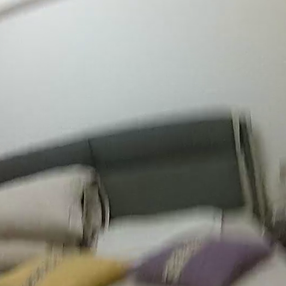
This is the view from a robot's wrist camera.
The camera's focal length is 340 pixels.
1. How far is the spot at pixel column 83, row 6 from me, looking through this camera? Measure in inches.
It's roughly 96.0 in from the lens.
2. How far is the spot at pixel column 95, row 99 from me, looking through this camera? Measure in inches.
It's roughly 93.5 in from the lens.
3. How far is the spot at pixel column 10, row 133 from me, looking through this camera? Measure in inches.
It's roughly 95.9 in from the lens.
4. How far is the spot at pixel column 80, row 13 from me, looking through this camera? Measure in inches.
It's roughly 96.0 in from the lens.
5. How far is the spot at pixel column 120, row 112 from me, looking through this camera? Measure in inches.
It's roughly 92.5 in from the lens.
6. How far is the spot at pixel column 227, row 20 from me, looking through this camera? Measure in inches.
It's roughly 91.0 in from the lens.
